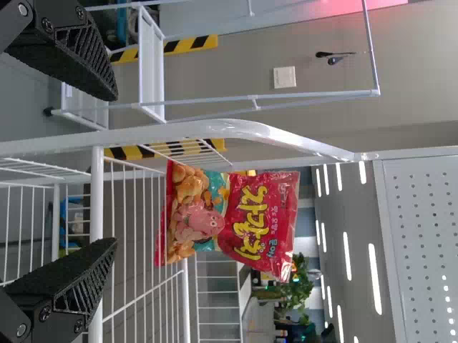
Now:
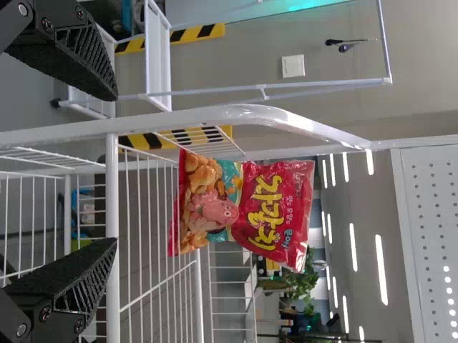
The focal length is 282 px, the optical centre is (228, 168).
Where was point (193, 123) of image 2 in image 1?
[177, 136]
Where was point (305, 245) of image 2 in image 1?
[291, 255]
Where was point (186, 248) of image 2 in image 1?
[173, 258]
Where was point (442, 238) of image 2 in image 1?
[423, 247]
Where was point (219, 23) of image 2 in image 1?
[212, 35]
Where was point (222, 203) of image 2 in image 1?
[209, 213]
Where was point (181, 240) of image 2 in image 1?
[168, 250]
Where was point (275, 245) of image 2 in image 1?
[260, 255]
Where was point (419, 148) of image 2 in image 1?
[400, 160]
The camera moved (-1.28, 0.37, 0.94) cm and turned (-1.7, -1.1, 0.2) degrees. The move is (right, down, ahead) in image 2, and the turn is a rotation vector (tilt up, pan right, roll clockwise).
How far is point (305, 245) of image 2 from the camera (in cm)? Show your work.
In image 1: (291, 255)
Lens distortion: small
With the camera's turn undone = (291, 255) rotated by (1.7, 1.1, -0.2) degrees = (296, 246)
Shift in x = 296 - 305 = -9 px, too small to triangulate
Depth ≈ 43.9 cm
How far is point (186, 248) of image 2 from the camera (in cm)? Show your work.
In image 1: (173, 258)
Lens distortion: small
With the camera's turn undone = (173, 258) rotated by (1.7, 1.1, -0.2) degrees = (179, 249)
Shift in x = 179 - 186 = -7 px, too small to triangulate
Depth ≈ 43.7 cm
